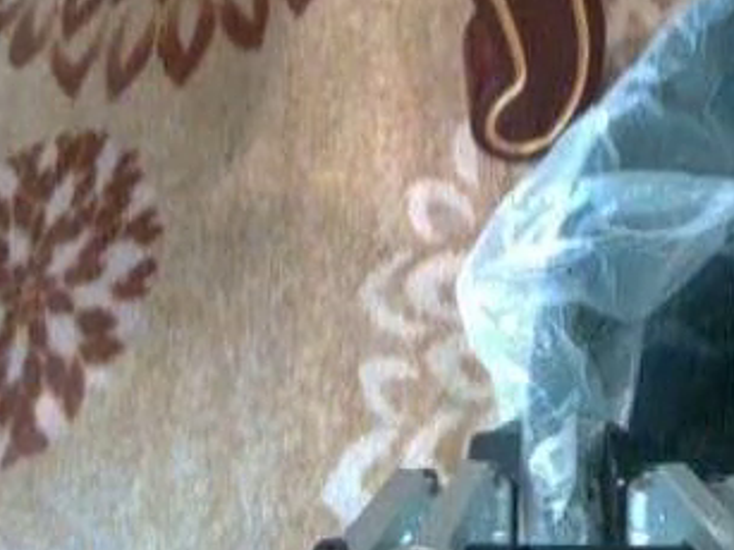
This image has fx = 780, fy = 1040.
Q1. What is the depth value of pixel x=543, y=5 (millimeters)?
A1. 418

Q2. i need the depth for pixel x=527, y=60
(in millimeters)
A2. 450

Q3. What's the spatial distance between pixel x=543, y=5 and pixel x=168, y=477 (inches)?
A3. 12.9

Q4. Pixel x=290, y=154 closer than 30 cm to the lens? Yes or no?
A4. No.

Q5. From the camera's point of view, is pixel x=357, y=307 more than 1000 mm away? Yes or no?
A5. No.

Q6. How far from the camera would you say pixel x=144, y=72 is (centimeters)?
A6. 68.8

